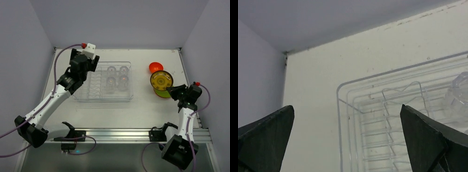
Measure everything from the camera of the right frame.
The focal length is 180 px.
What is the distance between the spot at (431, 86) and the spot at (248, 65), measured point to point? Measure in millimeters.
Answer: Roughly 540 mm.
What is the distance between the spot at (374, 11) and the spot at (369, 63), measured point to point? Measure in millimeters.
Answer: Roughly 170 mm.
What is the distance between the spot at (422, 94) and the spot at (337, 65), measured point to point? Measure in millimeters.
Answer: Roughly 276 mm.
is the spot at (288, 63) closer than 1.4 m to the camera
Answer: Yes.
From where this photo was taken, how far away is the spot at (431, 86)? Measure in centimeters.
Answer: I'd estimate 44.4 cm.
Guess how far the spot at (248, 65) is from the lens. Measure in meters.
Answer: I'd say 0.571 m.
